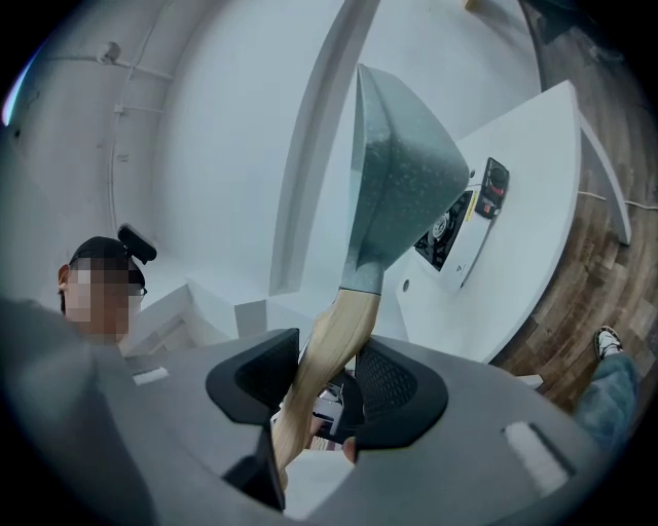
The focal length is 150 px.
Query: Where in the image can you see a stove?
Result: [465, 217]
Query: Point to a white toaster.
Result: White toaster not visible.
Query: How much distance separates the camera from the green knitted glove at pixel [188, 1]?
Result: Not visible.
